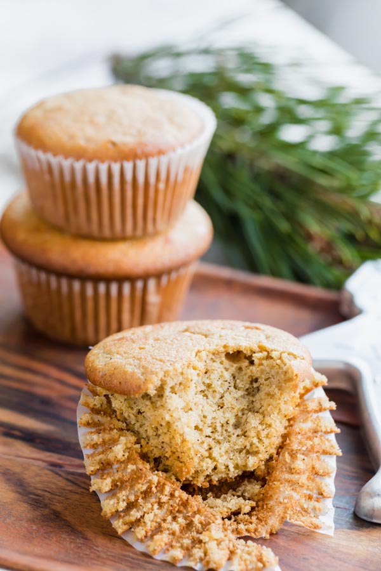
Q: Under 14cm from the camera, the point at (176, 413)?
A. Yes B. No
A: B. No
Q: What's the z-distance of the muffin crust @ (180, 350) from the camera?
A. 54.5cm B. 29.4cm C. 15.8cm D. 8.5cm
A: B. 29.4cm
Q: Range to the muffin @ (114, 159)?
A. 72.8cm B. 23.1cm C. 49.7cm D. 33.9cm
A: D. 33.9cm
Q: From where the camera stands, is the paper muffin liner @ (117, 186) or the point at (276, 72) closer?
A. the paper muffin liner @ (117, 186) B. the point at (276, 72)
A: A. the paper muffin liner @ (117, 186)
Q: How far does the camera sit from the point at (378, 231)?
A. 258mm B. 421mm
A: B. 421mm
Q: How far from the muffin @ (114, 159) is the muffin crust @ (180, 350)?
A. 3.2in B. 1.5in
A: A. 3.2in
